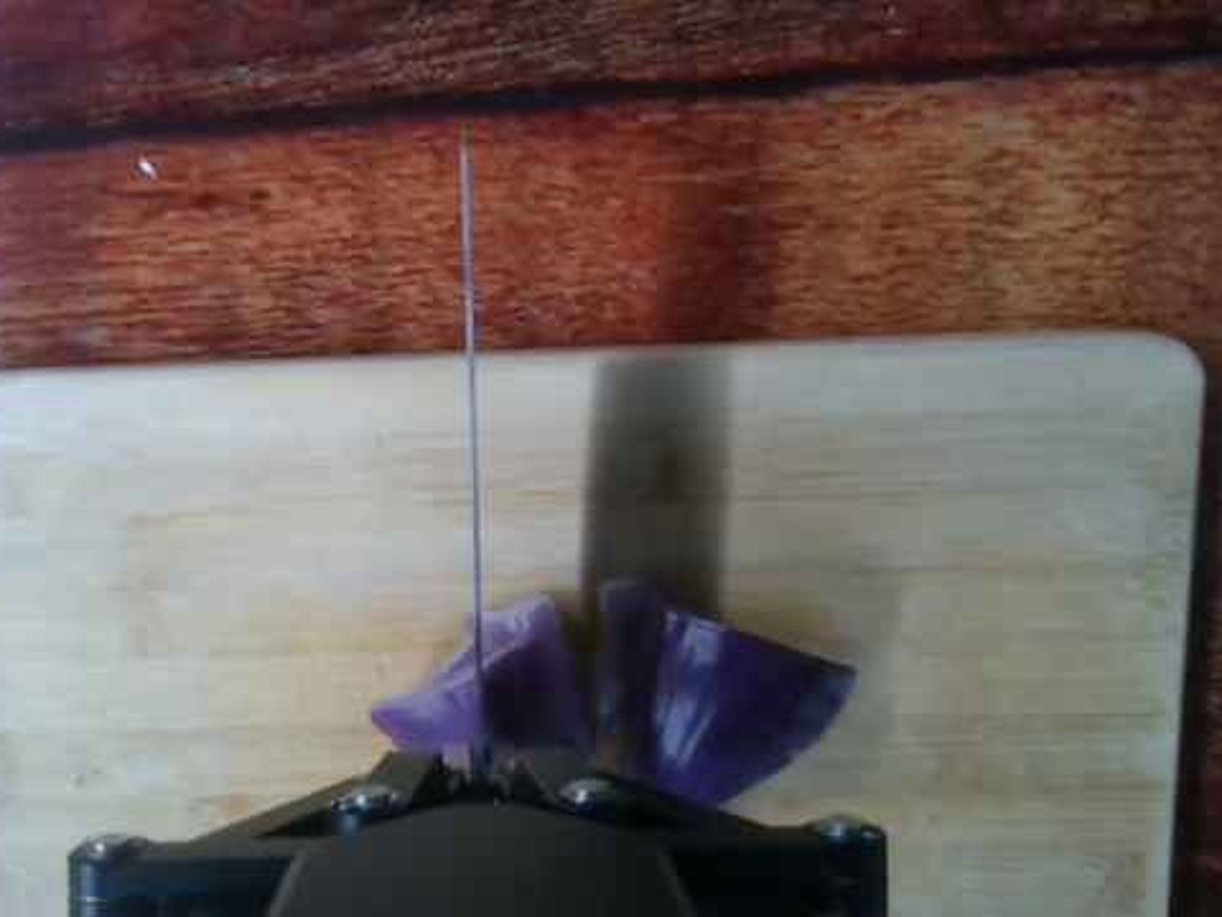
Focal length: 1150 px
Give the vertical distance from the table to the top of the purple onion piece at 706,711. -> about 41 mm
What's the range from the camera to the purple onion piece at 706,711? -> about 286 mm
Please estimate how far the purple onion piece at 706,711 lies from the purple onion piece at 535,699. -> about 45 mm
